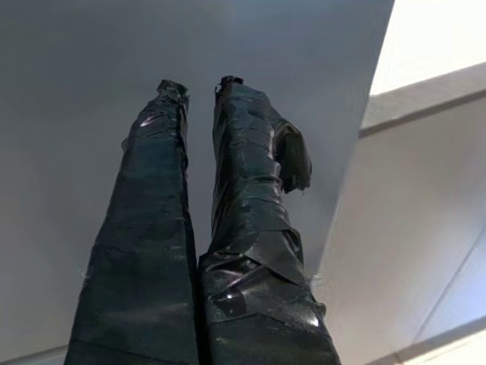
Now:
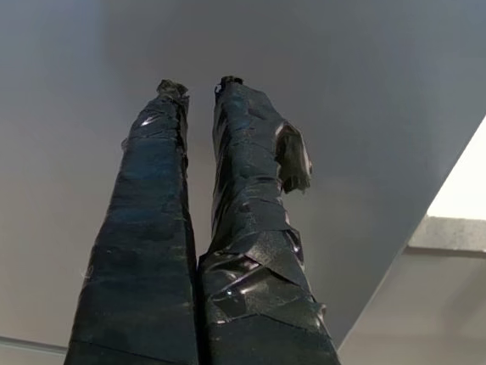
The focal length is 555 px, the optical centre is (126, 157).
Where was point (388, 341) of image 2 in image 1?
[336, 228]
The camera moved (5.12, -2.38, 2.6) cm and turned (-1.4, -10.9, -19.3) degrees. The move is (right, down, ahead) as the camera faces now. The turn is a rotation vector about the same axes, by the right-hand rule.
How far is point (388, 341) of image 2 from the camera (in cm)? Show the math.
Match in image 1: (336, 228)
Lens distortion: small
Without the rotation = (336, 228) rotated by (1.4, 10.9, 19.3) degrees = (426, 310)
Shift in x = 426 - 388 = 38 px
Pixels from centre = 426 - 126 = 300 px
Depth = (focal length * move right - pixels from centre * move ahead) / shift = (555 * 5.12 - 300 * 2.6) / 38 = (2841.6 - 780) / 38 = 2061.6 / 38 = 54.3 cm
